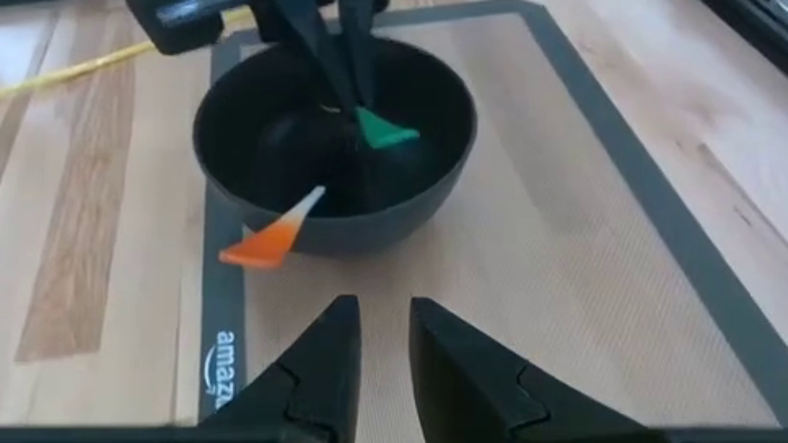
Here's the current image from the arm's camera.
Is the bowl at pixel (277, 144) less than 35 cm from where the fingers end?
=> yes
